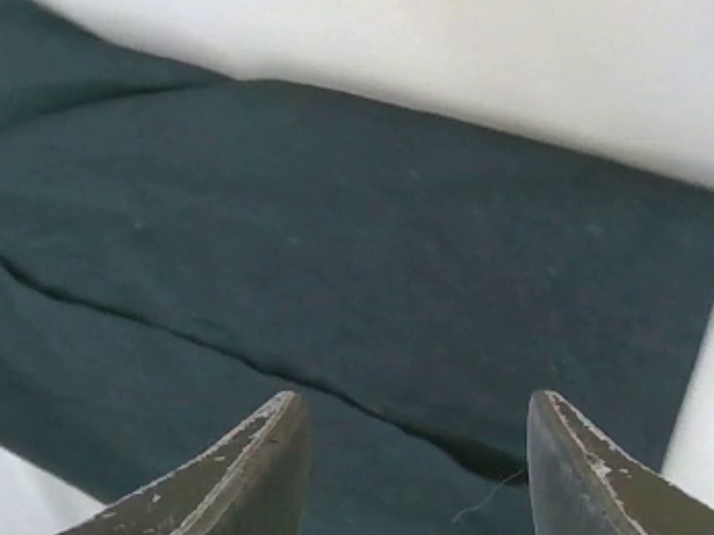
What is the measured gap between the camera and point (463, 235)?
0.321 meters

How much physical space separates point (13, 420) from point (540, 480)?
40.3 centimetres

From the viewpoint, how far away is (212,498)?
93 millimetres

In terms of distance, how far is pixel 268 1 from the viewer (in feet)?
1.157

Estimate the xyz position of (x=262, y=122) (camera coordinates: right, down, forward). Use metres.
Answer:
(-0.040, -0.062, 0.355)

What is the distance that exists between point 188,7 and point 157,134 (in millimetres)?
59

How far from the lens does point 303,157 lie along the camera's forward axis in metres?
0.349

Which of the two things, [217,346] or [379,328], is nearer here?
[379,328]

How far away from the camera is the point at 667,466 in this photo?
0.301 metres

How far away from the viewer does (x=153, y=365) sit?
40.8 centimetres

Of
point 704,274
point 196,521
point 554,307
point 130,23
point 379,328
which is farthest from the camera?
point 130,23

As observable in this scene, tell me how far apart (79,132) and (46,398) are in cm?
14.5

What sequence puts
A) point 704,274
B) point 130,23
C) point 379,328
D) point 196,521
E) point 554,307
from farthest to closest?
point 130,23 → point 379,328 → point 554,307 → point 704,274 → point 196,521

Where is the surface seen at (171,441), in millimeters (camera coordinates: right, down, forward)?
(-92, 87, 411)

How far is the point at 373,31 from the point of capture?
0.332 meters

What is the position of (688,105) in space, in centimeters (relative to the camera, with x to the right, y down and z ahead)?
(11.8, -5.8, 27.9)

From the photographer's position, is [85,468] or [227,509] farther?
[85,468]

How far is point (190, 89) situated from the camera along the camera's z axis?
36.9cm

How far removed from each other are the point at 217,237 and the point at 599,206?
176mm

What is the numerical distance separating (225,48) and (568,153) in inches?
6.41

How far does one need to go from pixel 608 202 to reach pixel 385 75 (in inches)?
4.16

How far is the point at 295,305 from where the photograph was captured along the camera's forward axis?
365 millimetres

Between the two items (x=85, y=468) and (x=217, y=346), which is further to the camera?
(x=85, y=468)
